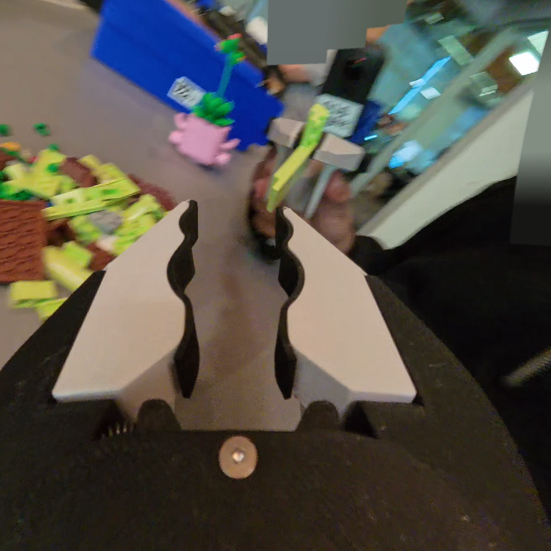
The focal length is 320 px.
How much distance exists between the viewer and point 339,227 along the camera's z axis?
30.0 centimetres

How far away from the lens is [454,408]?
2.69 inches

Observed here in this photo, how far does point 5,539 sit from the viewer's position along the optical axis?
0.043 metres

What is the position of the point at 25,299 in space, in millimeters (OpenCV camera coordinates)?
(-116, 10, 140)

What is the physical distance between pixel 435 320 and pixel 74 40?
547mm

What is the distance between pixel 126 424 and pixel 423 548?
0.052 metres

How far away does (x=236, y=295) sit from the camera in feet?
0.869

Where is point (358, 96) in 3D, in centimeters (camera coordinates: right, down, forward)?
(7.2, -16.2, 27.9)

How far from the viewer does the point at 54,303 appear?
0.151 meters

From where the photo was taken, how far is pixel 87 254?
0.168 metres

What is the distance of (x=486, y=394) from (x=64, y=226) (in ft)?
0.901

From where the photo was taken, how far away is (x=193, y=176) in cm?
35.3

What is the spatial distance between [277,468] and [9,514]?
0.038m

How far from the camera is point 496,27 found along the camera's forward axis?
3286 millimetres

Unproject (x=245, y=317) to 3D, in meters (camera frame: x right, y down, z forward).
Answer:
(-0.025, 0.030, 0.255)

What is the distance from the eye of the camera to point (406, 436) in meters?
0.064

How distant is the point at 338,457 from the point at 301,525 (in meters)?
0.011

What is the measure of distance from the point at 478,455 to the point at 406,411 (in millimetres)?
12
